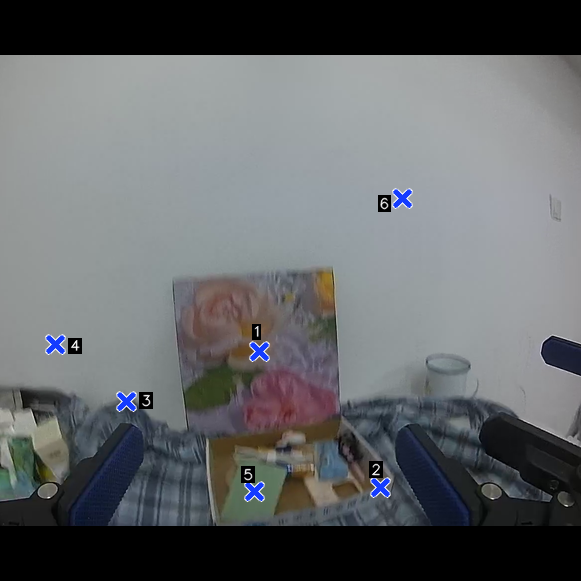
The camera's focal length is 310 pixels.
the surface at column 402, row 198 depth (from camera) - 0.628 metres
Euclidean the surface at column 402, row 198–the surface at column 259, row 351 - 0.449 metres
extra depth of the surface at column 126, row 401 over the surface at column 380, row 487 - 0.160 metres
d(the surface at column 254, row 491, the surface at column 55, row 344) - 0.490 metres
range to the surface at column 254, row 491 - 0.326 metres
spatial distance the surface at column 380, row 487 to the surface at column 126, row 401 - 0.455 metres
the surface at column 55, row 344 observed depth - 0.481 metres
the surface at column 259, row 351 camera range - 0.534 metres
